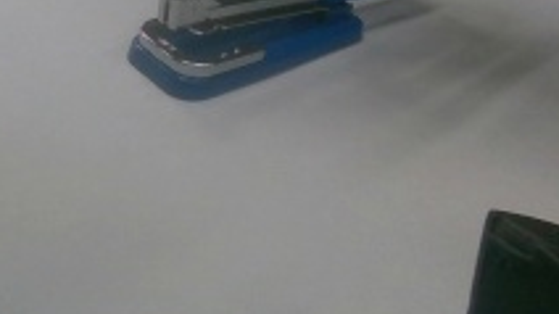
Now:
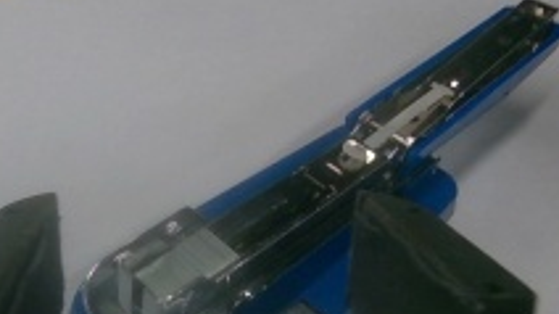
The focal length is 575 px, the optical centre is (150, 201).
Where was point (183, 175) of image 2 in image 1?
hidden
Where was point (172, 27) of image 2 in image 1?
out of view
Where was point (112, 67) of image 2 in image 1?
out of view
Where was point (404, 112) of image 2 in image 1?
out of view
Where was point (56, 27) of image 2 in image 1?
out of view
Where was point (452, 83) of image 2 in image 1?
out of view
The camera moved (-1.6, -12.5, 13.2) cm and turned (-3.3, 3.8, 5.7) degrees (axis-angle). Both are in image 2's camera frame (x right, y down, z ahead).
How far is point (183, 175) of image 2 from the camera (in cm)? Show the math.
Match in image 1: hidden, so can't triangulate
Depth: about 20.6 cm
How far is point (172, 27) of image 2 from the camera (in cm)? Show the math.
Match in image 1: out of view, so can't triangulate
Depth: about 27.8 cm
